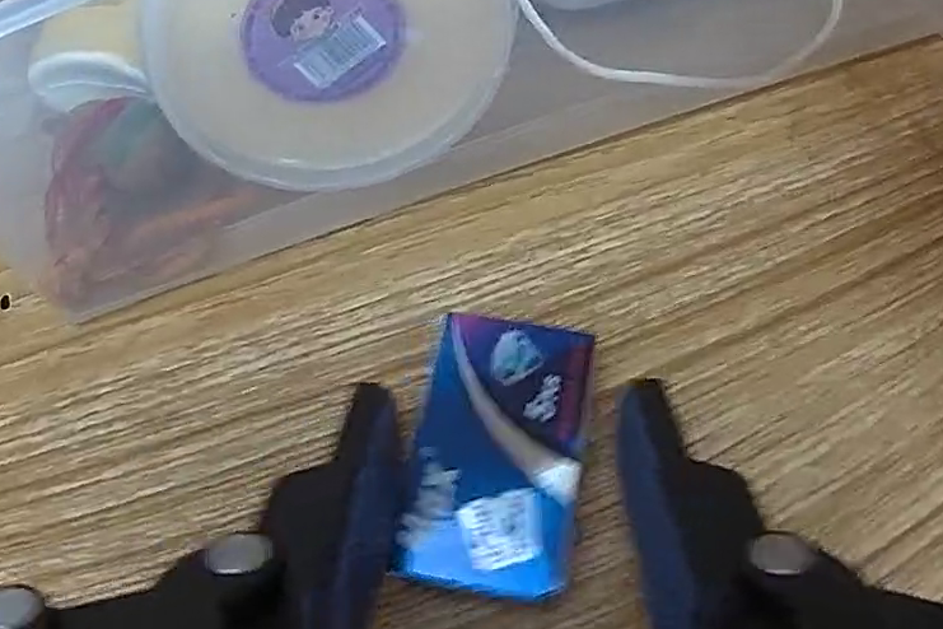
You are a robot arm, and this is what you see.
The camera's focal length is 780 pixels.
Does the width of the small blue packet at pixel (x=495, y=470) exceed 1.3 centimetres? (Y/N) Answer: Y.
